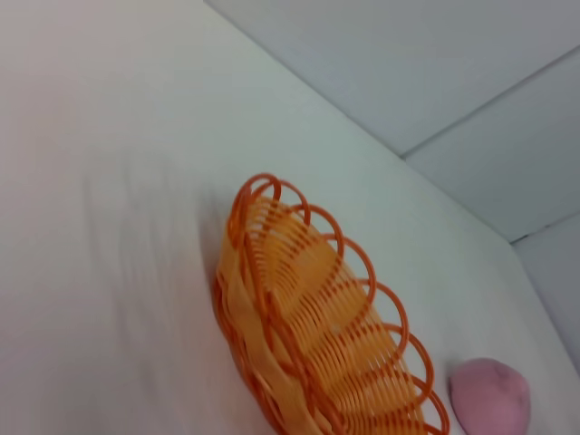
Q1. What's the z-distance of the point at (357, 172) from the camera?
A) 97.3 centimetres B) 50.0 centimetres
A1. B)

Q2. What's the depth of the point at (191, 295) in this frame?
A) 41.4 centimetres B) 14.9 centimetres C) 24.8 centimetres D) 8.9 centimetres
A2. C)

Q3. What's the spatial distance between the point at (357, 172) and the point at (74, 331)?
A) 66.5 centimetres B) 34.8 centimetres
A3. B)

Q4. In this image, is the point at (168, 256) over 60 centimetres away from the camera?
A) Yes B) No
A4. B)

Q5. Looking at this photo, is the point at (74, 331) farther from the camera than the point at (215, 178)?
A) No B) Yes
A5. A)

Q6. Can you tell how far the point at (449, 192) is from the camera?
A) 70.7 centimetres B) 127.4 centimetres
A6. A)

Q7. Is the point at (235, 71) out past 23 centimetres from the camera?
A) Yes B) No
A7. A)

